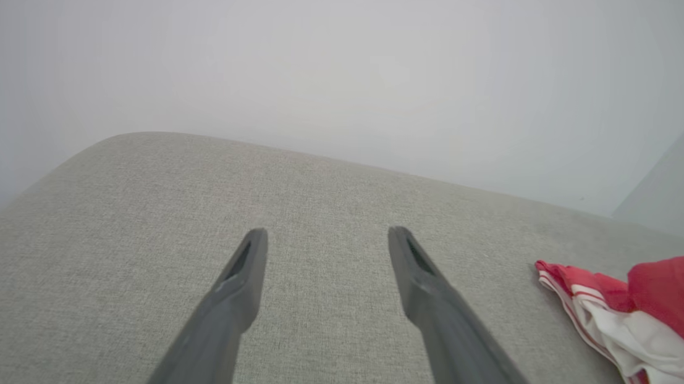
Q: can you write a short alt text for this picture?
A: a gripper's two dark fingers reach over a grey fabric surface, with some red and white cloth off to the right.
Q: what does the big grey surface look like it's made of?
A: woven fabric
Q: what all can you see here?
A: there's a grey fabric surface, a plain pale wall, a bundle of red and white cloth, and two dark gripper fingers.
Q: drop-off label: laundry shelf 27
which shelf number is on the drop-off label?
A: the label says shelf 27.
Q: What distance separates the plain white wall at <330, 70> from the camera (m)? Number only.
A: 0.496
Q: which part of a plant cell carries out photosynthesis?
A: the chloroplast
